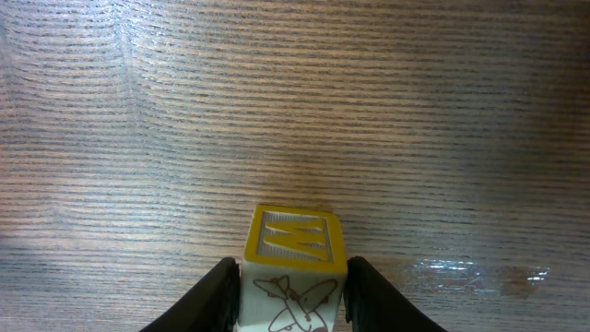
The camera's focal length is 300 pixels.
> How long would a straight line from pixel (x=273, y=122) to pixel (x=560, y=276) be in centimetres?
Roughly 13.0 cm
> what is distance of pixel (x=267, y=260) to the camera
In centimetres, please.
Roughly 8.5 cm
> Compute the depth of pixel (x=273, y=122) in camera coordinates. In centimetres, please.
Roughly 9.6 cm
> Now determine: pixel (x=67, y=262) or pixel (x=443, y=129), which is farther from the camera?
Pixel (x=67, y=262)
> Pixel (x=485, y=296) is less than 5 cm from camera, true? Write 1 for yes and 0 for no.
0
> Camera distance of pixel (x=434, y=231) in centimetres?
Roughly 11.2 cm
